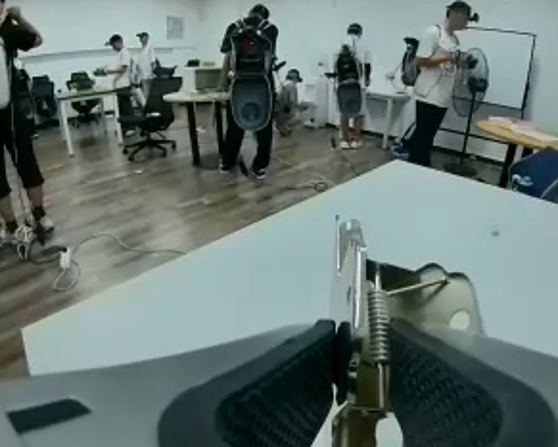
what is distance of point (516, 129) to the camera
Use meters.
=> The depth is 1.572 m.
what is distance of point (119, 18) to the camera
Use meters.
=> The depth is 5.247 m.
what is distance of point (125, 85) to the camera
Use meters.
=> The depth is 4.175 m.
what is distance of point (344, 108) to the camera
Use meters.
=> The depth is 3.370 m.
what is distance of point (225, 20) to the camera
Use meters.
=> The depth is 5.918 m.
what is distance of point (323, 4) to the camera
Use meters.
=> The depth is 3.997 m.
